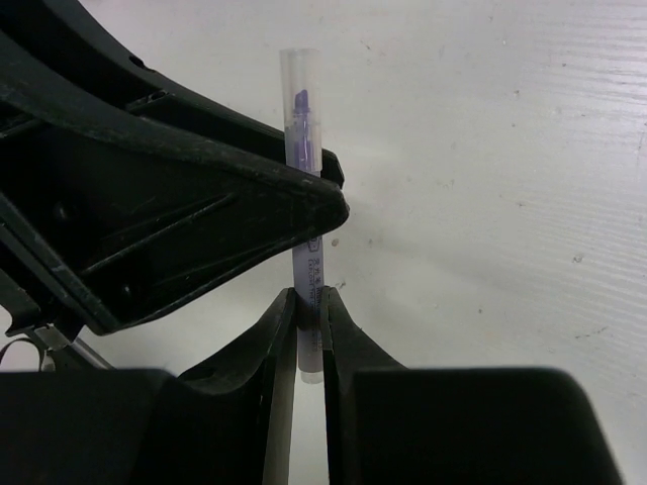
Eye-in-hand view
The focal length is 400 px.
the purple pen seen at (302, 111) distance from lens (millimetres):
127
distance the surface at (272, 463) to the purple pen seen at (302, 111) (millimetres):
100
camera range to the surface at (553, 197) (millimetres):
182
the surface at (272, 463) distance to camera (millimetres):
64
